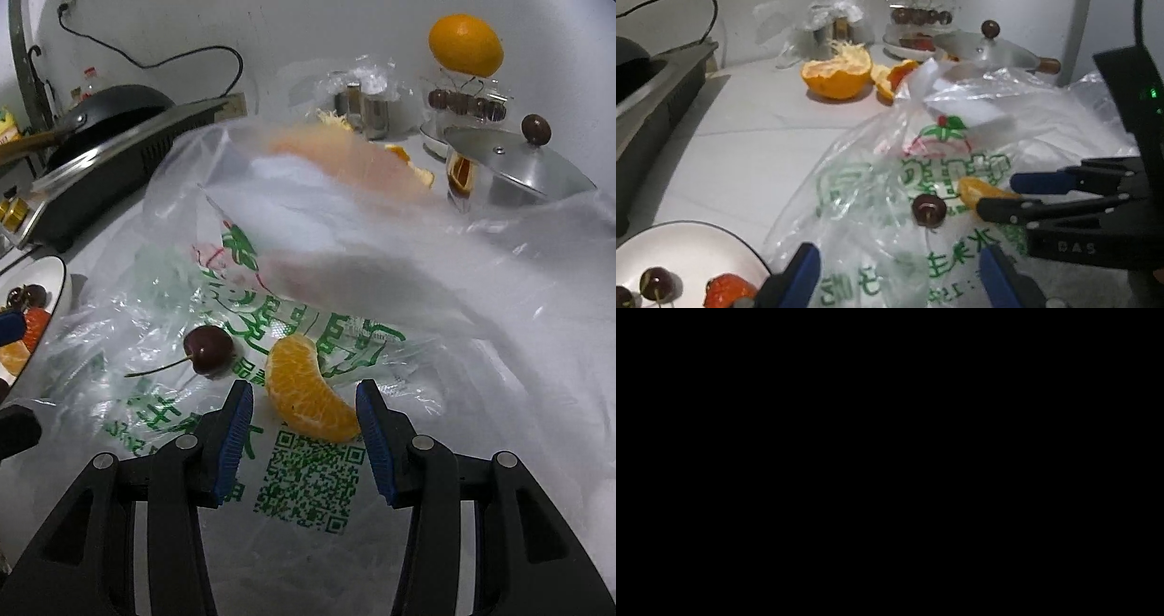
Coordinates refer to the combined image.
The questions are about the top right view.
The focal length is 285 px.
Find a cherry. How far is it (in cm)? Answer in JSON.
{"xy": [928, 210], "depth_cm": 20.6}
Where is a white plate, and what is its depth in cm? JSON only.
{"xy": [682, 244], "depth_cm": 15.4}
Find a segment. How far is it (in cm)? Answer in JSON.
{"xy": [968, 187], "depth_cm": 22.9}
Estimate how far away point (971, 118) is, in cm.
20.4
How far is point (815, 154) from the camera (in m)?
0.280
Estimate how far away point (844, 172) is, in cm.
18.7
